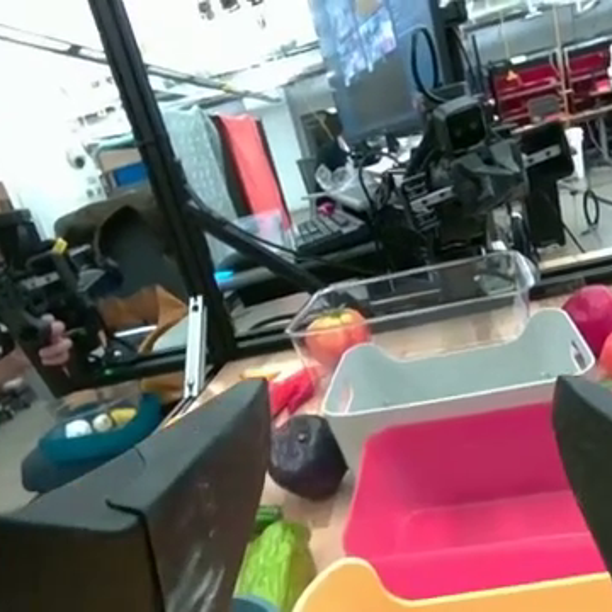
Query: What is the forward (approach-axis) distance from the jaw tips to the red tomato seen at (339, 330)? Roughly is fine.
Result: about 38 centimetres
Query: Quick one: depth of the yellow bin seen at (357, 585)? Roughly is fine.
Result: about 23 centimetres
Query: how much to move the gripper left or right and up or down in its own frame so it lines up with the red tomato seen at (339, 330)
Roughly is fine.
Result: left 3 centimetres, then down 14 centimetres
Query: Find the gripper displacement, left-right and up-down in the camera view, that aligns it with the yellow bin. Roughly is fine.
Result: left 1 centimetre / down 13 centimetres
